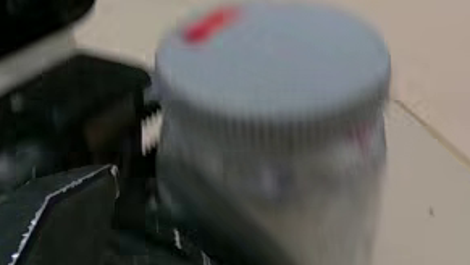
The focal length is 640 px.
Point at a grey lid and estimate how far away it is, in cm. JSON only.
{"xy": [280, 70], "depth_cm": 14.2}
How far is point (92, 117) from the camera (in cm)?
18.7
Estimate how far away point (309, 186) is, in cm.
14.1
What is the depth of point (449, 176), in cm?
38.0
